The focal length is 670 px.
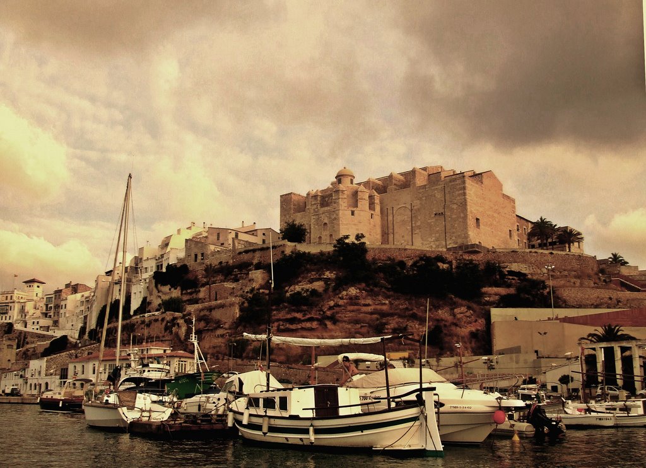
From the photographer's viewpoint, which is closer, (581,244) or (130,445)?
(130,445)

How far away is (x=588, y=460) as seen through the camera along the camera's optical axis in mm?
21047

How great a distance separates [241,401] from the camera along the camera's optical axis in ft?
85.9

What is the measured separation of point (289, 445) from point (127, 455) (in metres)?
5.65

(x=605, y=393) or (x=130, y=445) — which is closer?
(x=130, y=445)

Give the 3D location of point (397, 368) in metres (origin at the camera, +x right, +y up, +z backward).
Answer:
(3.03, -5.53, -27.42)

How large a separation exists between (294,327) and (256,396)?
28728 mm

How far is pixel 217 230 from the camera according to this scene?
75.4 metres

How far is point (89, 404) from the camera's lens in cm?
3122

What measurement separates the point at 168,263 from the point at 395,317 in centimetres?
3167

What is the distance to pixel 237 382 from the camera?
91.1ft

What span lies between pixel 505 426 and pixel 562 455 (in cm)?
519

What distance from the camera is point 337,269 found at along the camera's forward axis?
2272 inches

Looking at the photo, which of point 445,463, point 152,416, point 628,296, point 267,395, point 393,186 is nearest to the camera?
point 445,463

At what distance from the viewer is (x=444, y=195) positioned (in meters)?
63.3

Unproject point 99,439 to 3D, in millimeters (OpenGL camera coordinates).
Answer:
(-9186, -8472, -27594)

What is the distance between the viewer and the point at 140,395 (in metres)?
30.2

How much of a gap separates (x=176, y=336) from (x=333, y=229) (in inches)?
701

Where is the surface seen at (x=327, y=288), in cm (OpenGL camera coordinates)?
(34, -460, -5612)

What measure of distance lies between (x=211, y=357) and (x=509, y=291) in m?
25.3

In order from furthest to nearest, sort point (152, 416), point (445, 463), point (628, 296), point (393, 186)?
1. point (393, 186)
2. point (628, 296)
3. point (152, 416)
4. point (445, 463)

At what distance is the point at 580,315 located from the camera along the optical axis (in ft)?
161

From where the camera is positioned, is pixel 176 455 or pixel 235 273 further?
pixel 235 273
